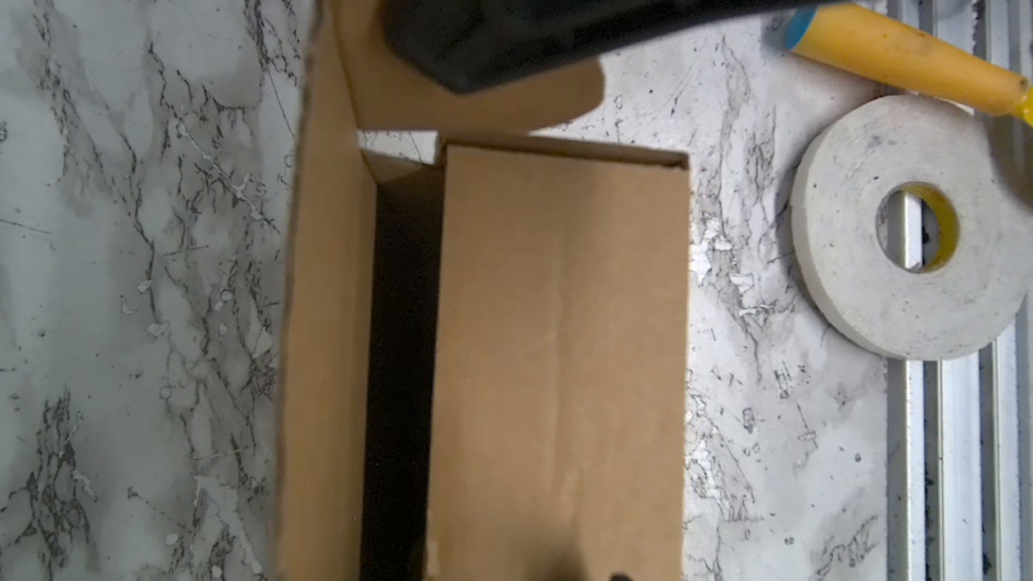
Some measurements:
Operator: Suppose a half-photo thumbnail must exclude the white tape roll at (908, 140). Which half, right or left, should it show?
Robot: left
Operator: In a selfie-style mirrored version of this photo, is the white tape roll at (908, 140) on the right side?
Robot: no
